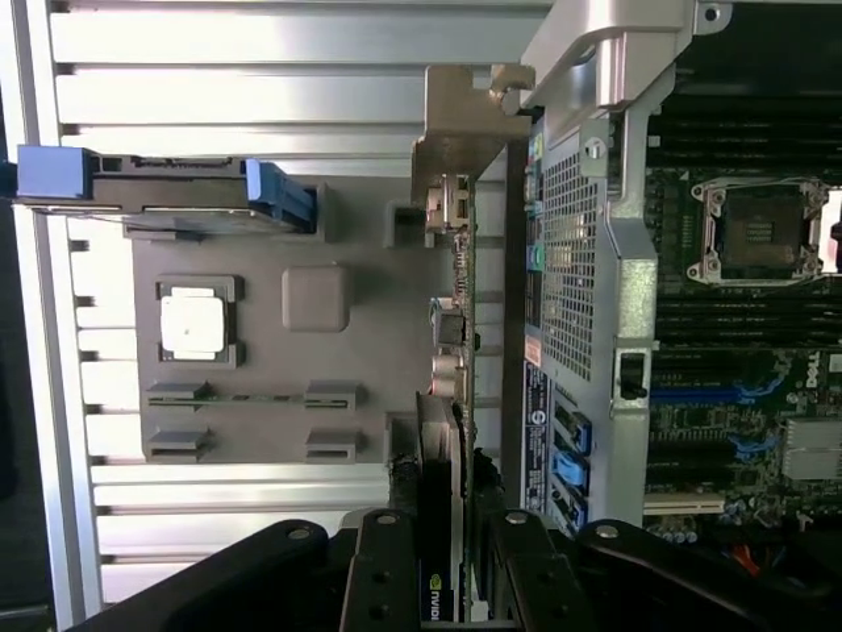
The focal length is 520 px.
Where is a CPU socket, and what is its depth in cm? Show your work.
Position in the image: (761, 223)
Edges: (702, 229), (819, 235)
Size in the image = √((819 − 702)² + (235 − 229)²) = 117 px
Actual size ≈ 8.3 cm
Depth = focal length × actual size ÷ size in the image = 520 × 8.3 ÷ 117 = 36.9 cm
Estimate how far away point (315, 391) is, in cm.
36.3
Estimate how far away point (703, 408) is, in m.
0.377
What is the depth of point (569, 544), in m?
0.102
